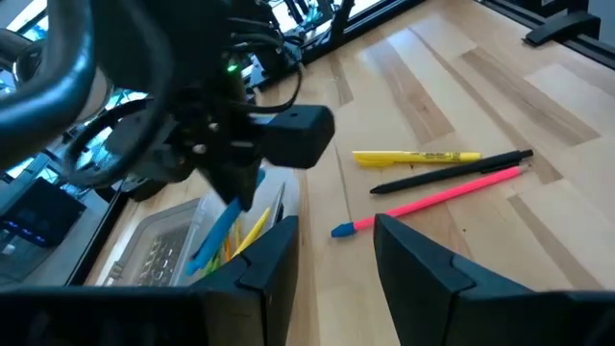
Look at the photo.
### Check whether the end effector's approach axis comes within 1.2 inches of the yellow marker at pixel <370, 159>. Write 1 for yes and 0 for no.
0

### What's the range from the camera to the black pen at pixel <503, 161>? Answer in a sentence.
The picture puts the black pen at pixel <503, 161> at a depth of 10.7 inches.

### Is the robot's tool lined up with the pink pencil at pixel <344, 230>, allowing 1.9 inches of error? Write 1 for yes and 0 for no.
0

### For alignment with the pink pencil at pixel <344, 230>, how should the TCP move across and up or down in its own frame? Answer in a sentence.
The in-plane displacement from the gripper axis to the pink pencil at pixel <344, 230> amounts to 0.9 inches right and 3.8 inches down.

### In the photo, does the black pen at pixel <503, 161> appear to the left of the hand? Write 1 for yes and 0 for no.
0

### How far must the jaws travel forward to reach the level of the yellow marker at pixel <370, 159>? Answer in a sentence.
Along the tool axis, the yellow marker at pixel <370, 159> sits beyond the tool tip by 9.5 inches.

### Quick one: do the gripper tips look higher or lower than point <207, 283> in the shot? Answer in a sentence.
In the shot, the gripper tips appear higher than point <207, 283>.

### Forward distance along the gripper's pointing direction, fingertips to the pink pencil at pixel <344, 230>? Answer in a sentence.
In the pointing direction, the distance still to close between the jaws and the pink pencil at pixel <344, 230> is 6.7 inches.

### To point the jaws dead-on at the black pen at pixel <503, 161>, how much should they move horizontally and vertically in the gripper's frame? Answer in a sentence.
To line the gripper up with the black pen at pixel <503, 161> in its own frame, it should move 6.2 inches right and 1.0 inches down.

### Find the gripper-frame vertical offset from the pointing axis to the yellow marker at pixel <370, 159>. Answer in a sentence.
The up/down offset of the yellow marker at pixel <370, 159> from the tool axis, in the gripper's own frame, is 1.8 inches down.

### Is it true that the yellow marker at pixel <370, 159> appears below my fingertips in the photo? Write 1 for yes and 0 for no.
0.

